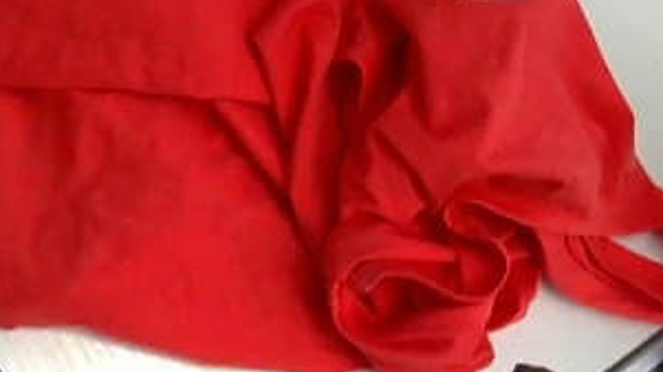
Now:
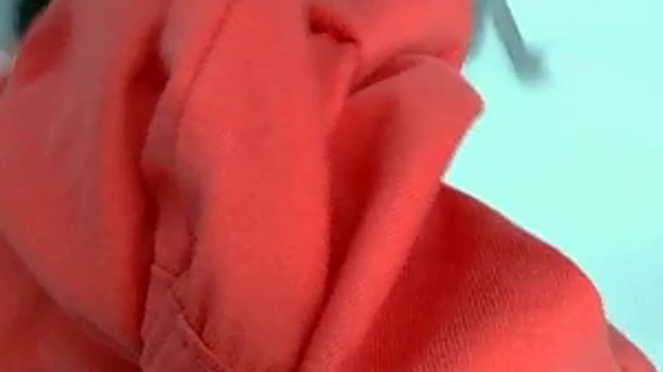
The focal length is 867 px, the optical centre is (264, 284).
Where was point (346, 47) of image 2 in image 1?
moved
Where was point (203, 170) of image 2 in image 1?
moved
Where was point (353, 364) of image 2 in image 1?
moved
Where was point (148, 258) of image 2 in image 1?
moved
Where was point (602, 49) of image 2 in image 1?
out of view
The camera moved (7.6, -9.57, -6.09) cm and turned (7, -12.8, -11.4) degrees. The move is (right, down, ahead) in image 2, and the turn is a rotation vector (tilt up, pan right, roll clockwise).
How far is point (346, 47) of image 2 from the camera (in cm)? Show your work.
Same point in image 1: it moved, so can't triangulate
Depth ~ 13.0 cm
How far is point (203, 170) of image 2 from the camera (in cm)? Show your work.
Same point in image 1: it moved, so can't triangulate
Depth ~ 10.6 cm
